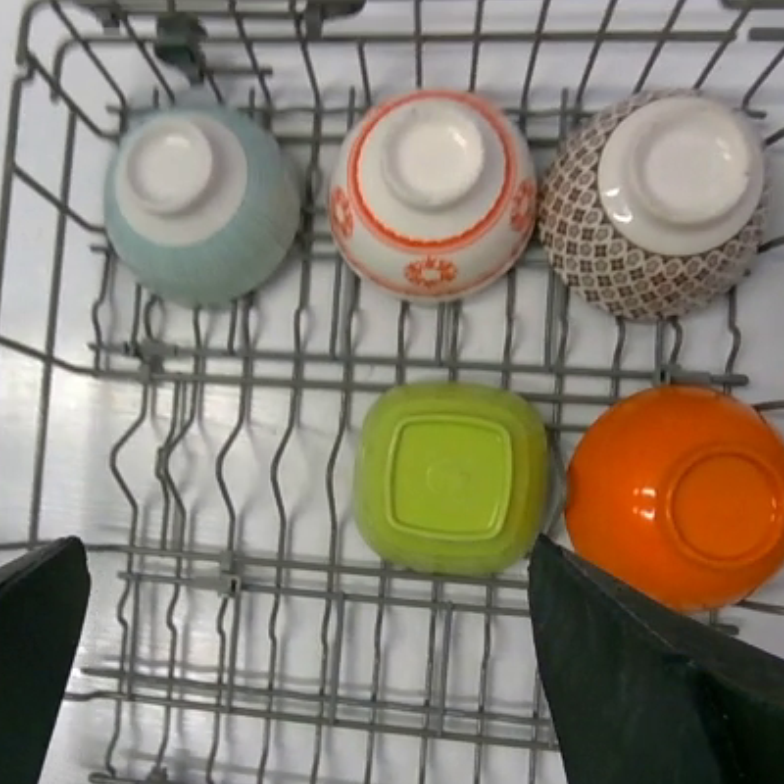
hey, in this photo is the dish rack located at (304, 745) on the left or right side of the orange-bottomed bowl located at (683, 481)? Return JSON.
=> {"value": "left"}
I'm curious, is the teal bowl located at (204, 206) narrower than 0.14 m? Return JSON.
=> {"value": true}
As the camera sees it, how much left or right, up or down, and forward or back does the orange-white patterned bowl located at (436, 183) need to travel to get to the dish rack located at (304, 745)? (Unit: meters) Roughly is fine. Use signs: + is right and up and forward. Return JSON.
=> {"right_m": -0.06, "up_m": -0.29, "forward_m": 0.07}
